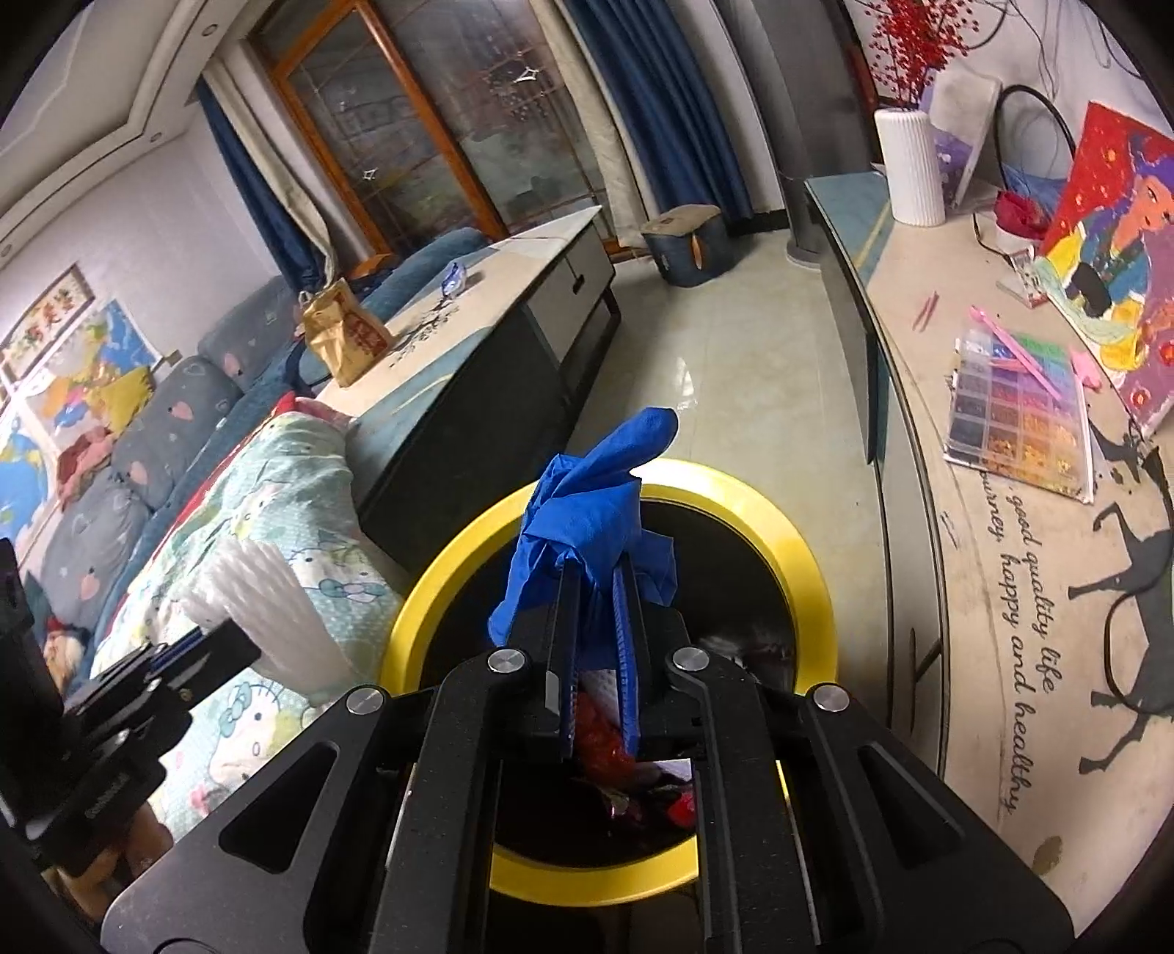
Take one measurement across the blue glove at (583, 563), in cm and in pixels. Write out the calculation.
Actual size ≈ 4.9 cm
Edge pixels: (516, 546), (676, 587)
Apparent size = √((676 - 516)² + (587 - 546)²) = 165 px
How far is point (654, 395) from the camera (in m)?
1.197
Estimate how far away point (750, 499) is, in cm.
23.7
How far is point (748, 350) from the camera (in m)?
1.171
